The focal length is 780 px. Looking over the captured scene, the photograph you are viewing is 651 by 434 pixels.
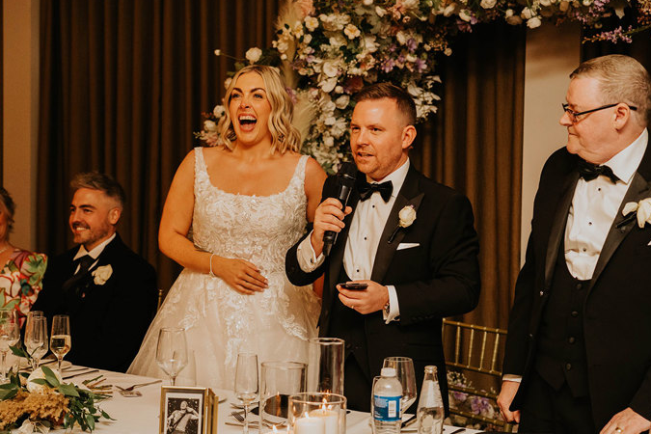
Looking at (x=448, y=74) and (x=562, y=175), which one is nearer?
(x=562, y=175)

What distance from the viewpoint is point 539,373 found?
243 centimetres

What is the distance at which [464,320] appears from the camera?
382 cm

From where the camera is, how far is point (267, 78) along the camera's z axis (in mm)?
3319

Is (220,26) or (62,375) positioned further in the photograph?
(220,26)

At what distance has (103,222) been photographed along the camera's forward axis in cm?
374

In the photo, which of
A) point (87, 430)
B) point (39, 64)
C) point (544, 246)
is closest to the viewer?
point (87, 430)

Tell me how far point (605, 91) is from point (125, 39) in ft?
12.3

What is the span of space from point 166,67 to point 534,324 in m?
3.34

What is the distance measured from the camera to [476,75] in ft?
12.4

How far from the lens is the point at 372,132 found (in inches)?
107

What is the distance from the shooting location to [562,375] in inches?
93.2

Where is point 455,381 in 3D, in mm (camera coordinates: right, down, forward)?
(628, 794, 3746)

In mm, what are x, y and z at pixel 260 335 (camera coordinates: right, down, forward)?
(-266, 487, 3197)

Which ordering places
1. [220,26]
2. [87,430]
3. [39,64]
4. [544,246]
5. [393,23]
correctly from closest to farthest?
[87,430]
[544,246]
[393,23]
[220,26]
[39,64]

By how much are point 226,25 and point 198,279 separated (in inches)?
80.5

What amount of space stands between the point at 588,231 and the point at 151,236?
3.35 m

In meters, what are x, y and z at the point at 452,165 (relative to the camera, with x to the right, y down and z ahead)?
(0.64, -0.26, 3.90)

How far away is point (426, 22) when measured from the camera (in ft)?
11.5

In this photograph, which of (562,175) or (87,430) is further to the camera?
(562,175)

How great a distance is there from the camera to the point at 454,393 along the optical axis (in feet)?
12.0

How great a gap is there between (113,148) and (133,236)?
659mm

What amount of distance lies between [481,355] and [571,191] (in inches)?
44.9
